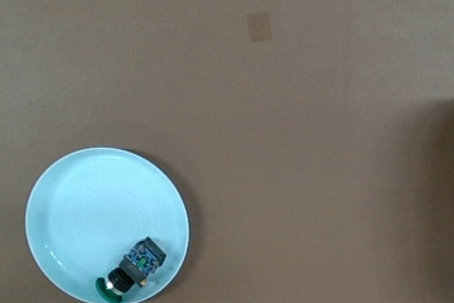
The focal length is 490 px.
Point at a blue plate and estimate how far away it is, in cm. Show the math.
Location: (75, 219)
Edge pixels: (25, 227), (188, 227)
Apparent size = 188 - 25 = 163 px
Real size ~ 18.4 cm
Depth = focal length * real size / apparent size = 490 * 18.4 / 163 = 55.3 cm
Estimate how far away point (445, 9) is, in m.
0.523
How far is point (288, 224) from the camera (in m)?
0.569
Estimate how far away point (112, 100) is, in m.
0.541
